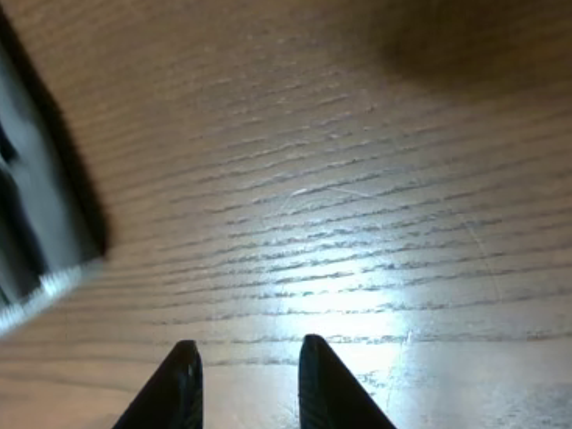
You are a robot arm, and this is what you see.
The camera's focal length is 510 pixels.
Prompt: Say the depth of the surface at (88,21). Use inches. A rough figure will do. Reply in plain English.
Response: In this image, the depth of the surface at (88,21) is roughly 7 inches.

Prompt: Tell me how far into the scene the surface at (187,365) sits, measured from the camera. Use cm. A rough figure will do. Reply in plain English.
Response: In camera coordinates, the surface at (187,365) has a depth of 8 centimeters.

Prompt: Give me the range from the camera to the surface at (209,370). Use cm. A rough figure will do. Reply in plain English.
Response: Looking through the camera, the surface at (209,370) is about 21 centimeters away.

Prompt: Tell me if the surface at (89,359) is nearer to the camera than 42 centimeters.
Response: Yes

